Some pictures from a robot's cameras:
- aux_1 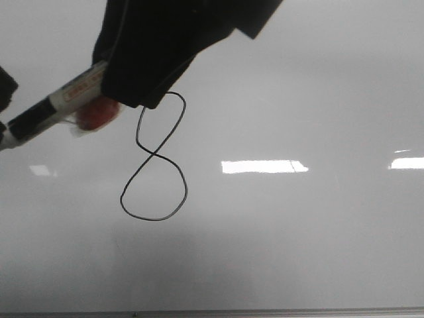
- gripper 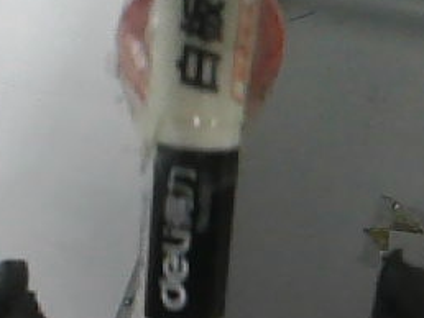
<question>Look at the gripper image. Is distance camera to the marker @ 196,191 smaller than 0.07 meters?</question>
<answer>Nope</answer>
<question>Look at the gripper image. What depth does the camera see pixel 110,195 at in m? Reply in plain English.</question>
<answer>Looks like 0.391 meters.</answer>
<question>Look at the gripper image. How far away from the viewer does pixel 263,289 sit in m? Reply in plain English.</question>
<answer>That's 1.088 meters.</answer>
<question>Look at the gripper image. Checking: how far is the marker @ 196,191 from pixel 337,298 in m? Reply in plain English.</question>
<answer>0.974 meters or so.</answer>
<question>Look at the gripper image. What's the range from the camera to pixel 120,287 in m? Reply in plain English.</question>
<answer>It's roughly 0.398 meters from the lens.</answer>
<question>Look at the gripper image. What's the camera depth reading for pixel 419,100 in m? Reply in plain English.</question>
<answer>Around 1.162 meters.</answer>
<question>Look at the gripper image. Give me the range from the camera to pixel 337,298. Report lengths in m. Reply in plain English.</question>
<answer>Close to 1.066 meters.</answer>
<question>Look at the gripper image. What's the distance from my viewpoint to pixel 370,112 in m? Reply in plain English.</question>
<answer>Its depth is about 1.168 meters.</answer>
